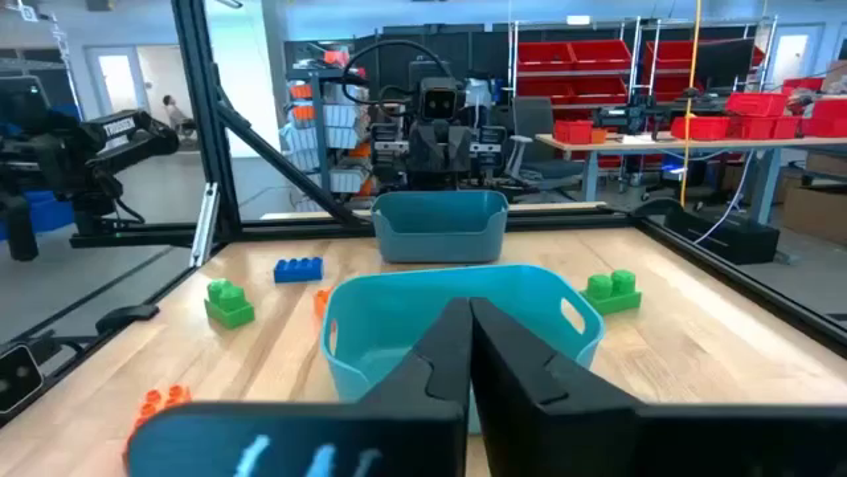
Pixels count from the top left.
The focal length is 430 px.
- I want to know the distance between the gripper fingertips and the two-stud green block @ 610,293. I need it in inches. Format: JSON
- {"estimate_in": 16.1}
